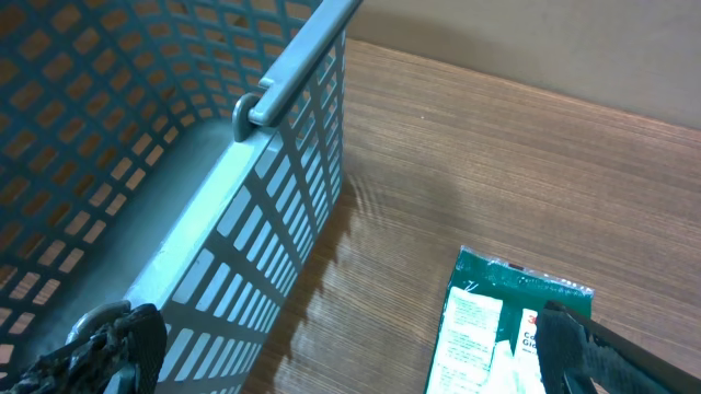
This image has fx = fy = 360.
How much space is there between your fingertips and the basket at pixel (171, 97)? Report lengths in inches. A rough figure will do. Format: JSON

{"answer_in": 17}

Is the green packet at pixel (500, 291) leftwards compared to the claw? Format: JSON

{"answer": false}

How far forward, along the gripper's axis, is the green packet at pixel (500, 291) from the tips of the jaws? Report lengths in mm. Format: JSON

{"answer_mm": 212}

